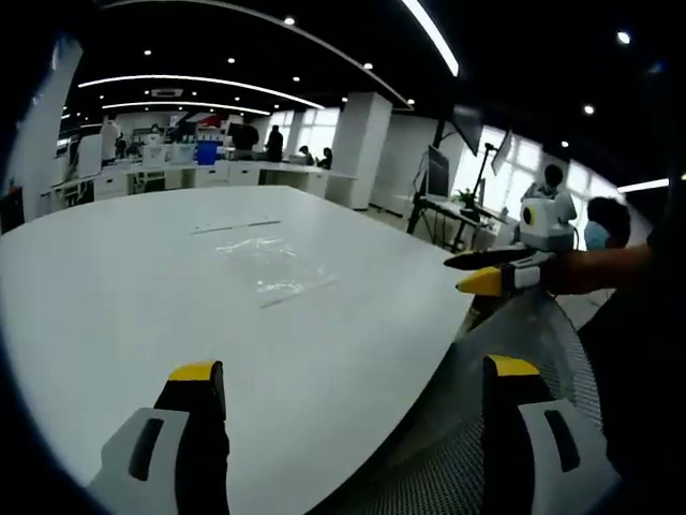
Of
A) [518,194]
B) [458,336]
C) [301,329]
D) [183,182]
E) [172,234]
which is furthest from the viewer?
[518,194]

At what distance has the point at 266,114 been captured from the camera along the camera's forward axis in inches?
232.65

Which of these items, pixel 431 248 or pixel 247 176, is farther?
pixel 247 176

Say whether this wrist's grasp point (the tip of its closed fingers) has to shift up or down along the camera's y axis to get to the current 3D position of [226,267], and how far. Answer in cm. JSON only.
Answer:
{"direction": "up", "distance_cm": 3.3}

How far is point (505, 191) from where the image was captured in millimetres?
3570

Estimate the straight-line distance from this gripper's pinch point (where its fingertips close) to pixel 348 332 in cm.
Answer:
20.1

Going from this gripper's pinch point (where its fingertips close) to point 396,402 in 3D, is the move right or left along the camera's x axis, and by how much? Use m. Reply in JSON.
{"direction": "right", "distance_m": 0.055}

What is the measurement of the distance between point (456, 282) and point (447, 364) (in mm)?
323

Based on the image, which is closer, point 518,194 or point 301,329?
point 301,329

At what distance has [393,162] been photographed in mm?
5012

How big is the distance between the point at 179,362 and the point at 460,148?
512.0cm

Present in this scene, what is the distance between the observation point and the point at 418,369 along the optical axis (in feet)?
0.89

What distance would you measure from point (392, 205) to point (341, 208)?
14.417 feet

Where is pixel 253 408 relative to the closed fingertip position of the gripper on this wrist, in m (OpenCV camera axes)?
(-0.092, 0.096, 0.048)

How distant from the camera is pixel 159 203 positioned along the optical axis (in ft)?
2.06

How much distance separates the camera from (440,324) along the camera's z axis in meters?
0.38

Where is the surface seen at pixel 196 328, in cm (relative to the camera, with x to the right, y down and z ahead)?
(-20.0, 9.2, 23.8)

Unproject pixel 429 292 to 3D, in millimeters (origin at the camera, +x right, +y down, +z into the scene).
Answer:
(179, 76, 485)

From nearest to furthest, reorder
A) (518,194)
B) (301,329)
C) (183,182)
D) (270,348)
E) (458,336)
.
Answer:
1. (270,348)
2. (301,329)
3. (458,336)
4. (183,182)
5. (518,194)

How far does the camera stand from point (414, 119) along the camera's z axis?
453.9 centimetres

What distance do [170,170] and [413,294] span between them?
8.115 feet

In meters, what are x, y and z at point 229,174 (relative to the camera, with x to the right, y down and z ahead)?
(-1.377, -0.966, 2.228)

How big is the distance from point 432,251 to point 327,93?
5788 mm

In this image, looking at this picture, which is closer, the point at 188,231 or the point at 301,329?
the point at 301,329

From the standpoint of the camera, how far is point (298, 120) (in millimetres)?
5843

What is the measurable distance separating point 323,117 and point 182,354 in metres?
6.68

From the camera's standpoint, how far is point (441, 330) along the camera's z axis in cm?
35.9
